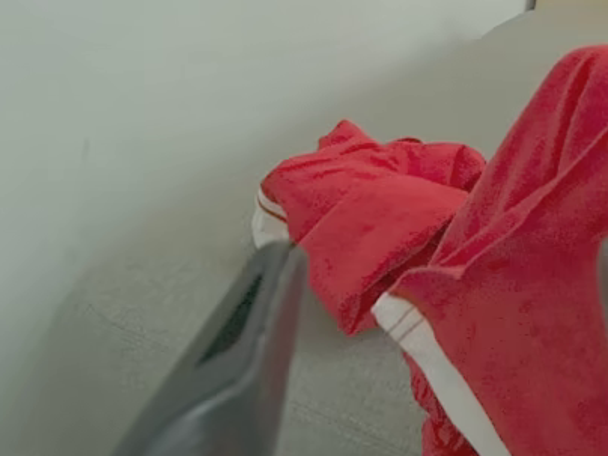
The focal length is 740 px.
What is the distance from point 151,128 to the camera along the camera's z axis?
2.507 ft

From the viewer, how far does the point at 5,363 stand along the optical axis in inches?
27.72

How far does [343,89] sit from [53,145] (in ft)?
1.625

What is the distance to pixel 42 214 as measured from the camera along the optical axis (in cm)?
68.8

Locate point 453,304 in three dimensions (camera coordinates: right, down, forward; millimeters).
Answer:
(50, 25, 241)

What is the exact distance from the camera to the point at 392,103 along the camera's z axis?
0.787 metres

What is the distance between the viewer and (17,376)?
28.36 inches

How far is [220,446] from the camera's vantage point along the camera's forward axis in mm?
82

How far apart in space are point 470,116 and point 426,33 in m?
0.562

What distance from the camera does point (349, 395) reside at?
1.507 ft

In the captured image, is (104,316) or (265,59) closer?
(104,316)

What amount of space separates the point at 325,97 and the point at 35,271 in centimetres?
47.5

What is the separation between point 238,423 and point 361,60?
1034 mm

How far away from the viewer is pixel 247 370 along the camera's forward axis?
0.086 m

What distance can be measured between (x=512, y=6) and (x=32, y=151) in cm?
125.1

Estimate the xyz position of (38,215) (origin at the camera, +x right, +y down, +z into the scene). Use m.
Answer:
(-0.225, -0.012, 0.682)

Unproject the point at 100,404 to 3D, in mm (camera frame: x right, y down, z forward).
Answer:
(-138, 121, 542)

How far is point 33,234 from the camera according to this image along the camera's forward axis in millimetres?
686

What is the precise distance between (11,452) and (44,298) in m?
0.153
